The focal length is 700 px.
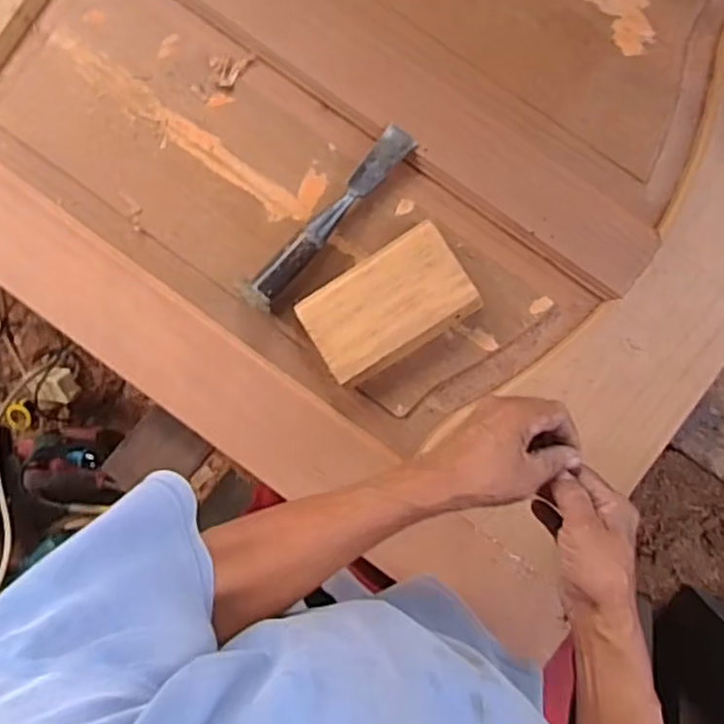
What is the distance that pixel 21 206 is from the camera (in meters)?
0.761

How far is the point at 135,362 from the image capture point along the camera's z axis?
74.6 cm

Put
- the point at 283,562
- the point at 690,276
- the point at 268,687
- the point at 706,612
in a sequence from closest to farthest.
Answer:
the point at 268,687 → the point at 283,562 → the point at 690,276 → the point at 706,612

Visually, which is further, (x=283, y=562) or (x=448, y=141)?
(x=448, y=141)

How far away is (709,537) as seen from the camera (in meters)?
1.333

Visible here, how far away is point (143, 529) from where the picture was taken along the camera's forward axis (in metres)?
0.406

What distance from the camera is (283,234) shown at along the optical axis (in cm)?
74.8

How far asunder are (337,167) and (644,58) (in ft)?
1.117

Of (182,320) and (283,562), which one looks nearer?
(283,562)

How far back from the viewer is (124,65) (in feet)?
2.459

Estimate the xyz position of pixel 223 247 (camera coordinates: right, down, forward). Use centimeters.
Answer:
(-14.9, -12.5, 75.3)

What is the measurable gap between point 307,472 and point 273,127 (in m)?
0.372

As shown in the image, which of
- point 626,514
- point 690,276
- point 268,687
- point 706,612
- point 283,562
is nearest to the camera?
point 268,687

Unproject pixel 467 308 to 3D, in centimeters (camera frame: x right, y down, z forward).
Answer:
(10.7, -5.5, 69.8)

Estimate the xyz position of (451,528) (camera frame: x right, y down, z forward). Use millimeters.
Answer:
(95, 172, 741)

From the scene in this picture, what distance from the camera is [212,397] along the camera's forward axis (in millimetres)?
754

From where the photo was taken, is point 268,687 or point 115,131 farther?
point 115,131

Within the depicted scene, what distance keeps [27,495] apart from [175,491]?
3.480 ft

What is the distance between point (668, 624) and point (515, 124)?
3.375 feet

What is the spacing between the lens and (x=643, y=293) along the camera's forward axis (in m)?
0.703

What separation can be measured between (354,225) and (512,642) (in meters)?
0.468

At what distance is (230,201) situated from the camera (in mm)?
748

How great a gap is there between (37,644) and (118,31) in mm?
675
